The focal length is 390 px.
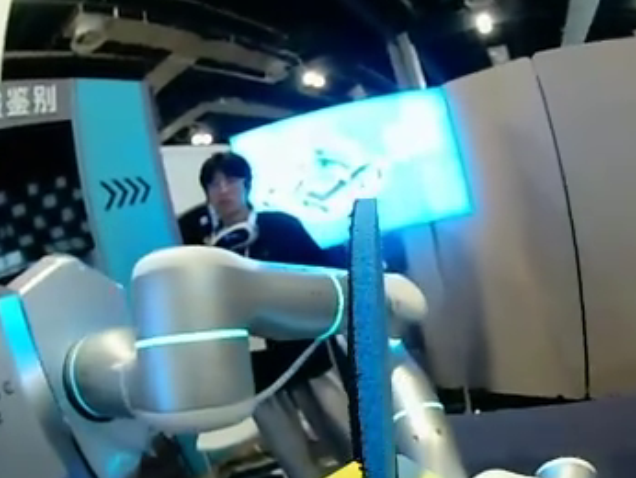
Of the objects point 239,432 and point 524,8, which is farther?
point 524,8

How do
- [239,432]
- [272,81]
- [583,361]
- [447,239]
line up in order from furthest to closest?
1. [272,81]
2. [447,239]
3. [239,432]
4. [583,361]

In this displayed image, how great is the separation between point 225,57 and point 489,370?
3.280m

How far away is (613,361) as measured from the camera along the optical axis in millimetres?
1385

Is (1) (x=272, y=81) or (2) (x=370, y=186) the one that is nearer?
(2) (x=370, y=186)

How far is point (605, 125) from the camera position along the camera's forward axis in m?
1.294

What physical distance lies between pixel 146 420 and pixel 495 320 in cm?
192.0

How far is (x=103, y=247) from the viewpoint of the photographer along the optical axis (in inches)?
85.03

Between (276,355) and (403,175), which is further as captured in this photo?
(403,175)

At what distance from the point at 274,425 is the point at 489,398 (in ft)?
4.527

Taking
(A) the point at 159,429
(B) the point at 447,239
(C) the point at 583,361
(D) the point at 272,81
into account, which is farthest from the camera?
(D) the point at 272,81

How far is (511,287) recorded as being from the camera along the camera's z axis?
5.825 ft

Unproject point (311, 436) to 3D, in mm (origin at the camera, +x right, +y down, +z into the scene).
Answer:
(-44, 753, 1354)

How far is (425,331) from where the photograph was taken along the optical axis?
223.3 cm

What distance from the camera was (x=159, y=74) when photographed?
9.869 feet

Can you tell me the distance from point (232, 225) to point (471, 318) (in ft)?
4.527

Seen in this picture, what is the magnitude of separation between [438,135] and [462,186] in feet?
0.891

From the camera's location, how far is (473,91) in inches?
69.01

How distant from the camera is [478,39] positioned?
2.879 meters

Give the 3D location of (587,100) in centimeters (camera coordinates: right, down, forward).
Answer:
(112.7, -68.6, 133.5)

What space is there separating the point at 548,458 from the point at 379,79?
10.986 feet

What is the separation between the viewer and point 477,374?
6.602 ft

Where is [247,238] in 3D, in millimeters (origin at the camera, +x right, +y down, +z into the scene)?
(-259, -9, 1407)
